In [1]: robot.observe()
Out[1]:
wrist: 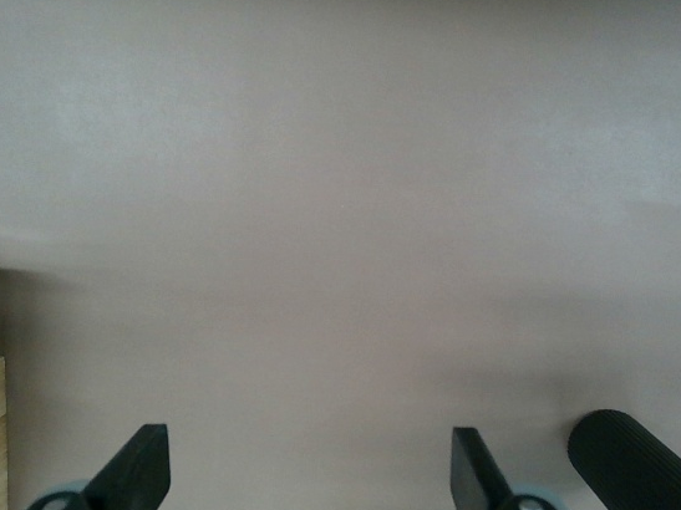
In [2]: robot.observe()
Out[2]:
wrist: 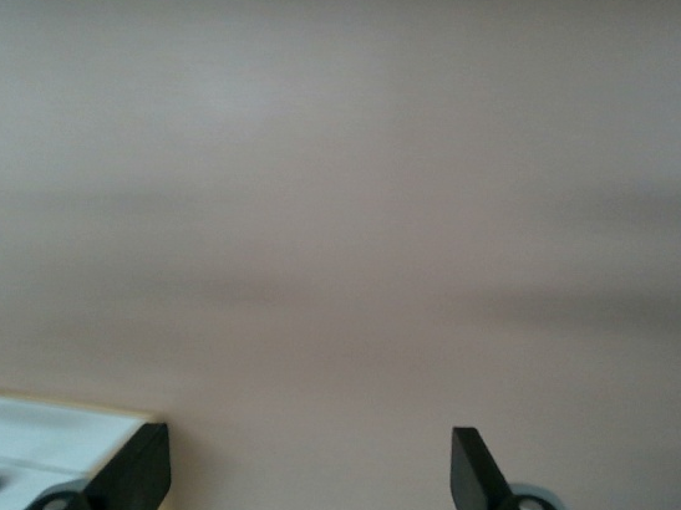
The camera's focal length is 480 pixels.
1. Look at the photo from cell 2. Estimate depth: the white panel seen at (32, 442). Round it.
The distance from the camera to the white panel seen at (32, 442) comes out to 0.53 meters.
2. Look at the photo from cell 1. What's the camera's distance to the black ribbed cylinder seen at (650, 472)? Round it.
The black ribbed cylinder seen at (650, 472) appears at a camera distance of 0.46 meters.
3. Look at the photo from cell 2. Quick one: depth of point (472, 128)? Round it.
In camera coordinates, point (472, 128) has a depth of 0.42 meters.
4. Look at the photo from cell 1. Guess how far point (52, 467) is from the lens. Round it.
Relative to the camera, point (52, 467) sits at a depth of 0.61 meters.
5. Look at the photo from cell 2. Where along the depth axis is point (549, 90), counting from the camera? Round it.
From where the picture was taken, point (549, 90) is about 0.40 meters away.
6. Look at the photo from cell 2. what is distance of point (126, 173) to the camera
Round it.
Judging by eye, point (126, 173) is 0.51 meters from the camera.
